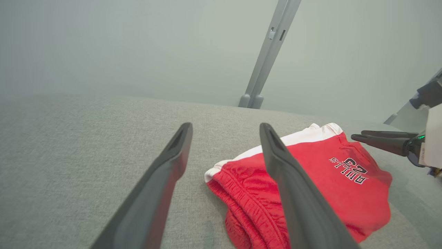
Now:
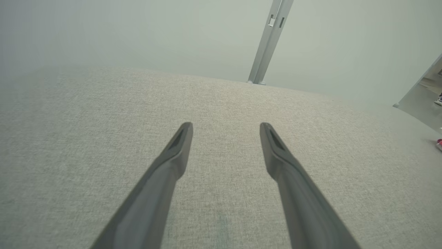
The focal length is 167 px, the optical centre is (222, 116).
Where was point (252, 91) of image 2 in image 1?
[249, 127]
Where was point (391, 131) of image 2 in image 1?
[397, 173]
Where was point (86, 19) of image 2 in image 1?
[64, 29]
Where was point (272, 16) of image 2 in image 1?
[272, 29]
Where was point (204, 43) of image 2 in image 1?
[197, 56]
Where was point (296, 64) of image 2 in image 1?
[295, 78]
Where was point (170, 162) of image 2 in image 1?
on the gripper
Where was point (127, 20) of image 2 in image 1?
[111, 31]
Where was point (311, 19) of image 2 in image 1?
[313, 32]
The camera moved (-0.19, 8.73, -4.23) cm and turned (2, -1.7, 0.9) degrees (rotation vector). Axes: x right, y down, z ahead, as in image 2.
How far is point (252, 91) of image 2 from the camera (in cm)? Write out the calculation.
In image 1: (249, 127)
Lens distortion: small
Corrected for the turn = (249, 127) rotated by (-2, 1.7, -0.9) degrees = (254, 132)
Disparity in y = 132 - 91 = 41 px
Pixels from centre = 132 - 116 = 16 px
Depth = (focal length · move down - pixels from centre · move ahead) / disparity = (167 · 8.73 - 16 · (-4.23)) / 41 = (1457.91 - (-67.68)) / 41 = 1525.59 / 41 = 37.2 cm
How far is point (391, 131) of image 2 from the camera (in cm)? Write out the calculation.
In image 1: (397, 173)
Lens distortion: too large to triangulate
Depth ≈ 34.4 cm
